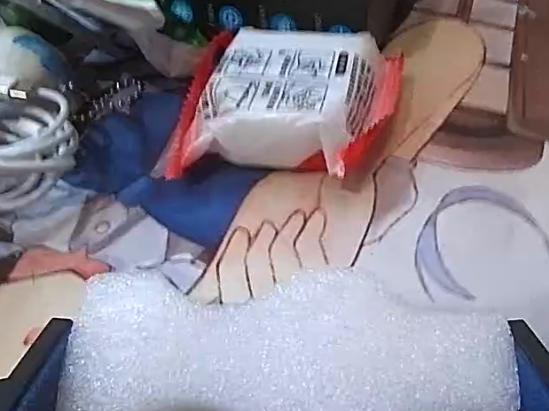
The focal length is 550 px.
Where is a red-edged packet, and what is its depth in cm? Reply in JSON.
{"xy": [290, 103], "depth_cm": 15.2}
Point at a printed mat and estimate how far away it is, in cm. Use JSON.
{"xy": [529, 236], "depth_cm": 14.7}
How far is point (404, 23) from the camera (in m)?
0.23
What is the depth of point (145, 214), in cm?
15.8
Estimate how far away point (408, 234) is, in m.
0.15
